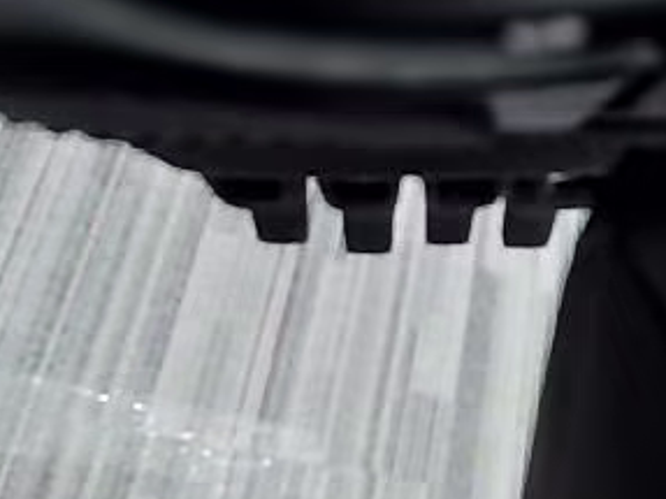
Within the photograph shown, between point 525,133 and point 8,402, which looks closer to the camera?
point 525,133

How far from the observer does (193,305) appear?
0.594 metres

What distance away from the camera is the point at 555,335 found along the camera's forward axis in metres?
0.066

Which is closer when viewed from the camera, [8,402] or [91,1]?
[91,1]

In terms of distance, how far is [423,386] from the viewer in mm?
638

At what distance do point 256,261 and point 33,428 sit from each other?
21.1cm

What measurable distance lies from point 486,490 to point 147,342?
13.20 inches

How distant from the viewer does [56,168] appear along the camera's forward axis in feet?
1.936

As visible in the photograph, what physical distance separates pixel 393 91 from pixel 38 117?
38 mm

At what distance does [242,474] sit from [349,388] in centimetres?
11.4

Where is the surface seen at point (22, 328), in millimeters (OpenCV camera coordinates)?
(-234, 62, 555)

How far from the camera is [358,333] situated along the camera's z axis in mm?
631

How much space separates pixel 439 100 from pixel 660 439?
0.029m

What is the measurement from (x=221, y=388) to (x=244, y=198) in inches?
20.05

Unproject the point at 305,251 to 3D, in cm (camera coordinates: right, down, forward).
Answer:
(-2.5, 0.5, 63.2)

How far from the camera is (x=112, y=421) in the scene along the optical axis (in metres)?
0.556

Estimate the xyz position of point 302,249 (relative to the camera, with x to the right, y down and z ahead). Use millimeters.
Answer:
(-27, 3, 633)

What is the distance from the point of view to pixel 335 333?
24.55 inches

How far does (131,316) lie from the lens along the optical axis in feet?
1.898

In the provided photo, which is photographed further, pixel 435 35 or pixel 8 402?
pixel 8 402

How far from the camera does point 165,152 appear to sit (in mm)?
69
